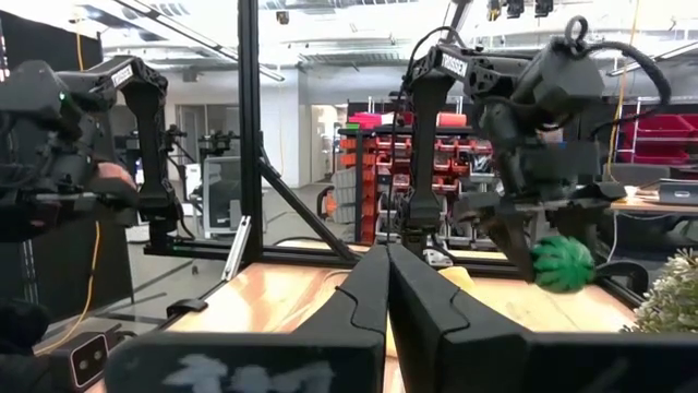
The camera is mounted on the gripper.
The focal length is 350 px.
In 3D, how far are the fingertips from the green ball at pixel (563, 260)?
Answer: The fingertips are 322 mm from the green ball at pixel (563, 260).
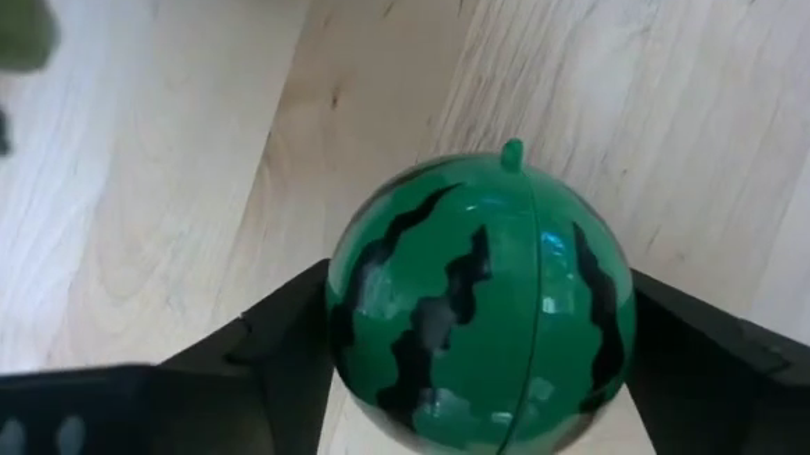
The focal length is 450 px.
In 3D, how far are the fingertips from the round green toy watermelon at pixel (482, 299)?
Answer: The fingertips are 41 mm from the round green toy watermelon at pixel (482, 299).
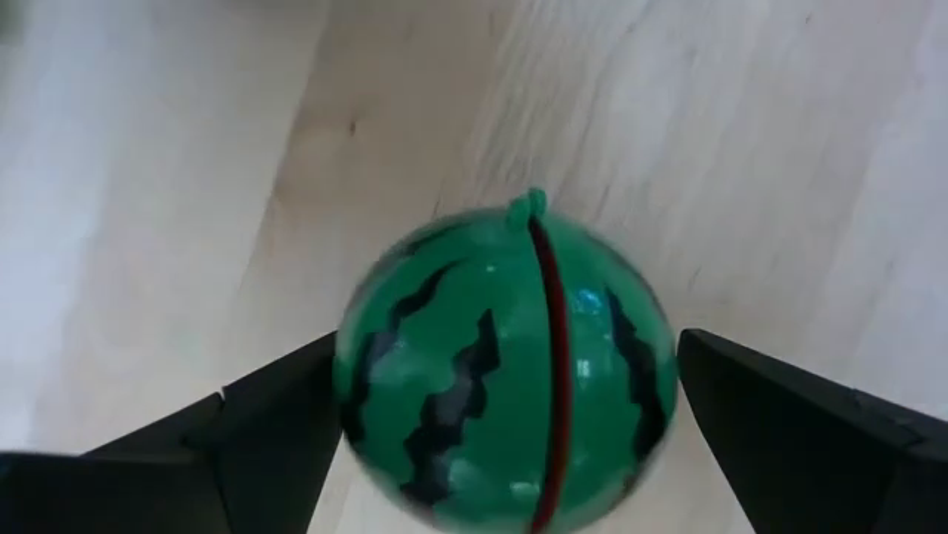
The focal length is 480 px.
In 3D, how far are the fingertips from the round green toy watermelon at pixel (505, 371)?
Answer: The fingertips are 41 mm from the round green toy watermelon at pixel (505, 371).
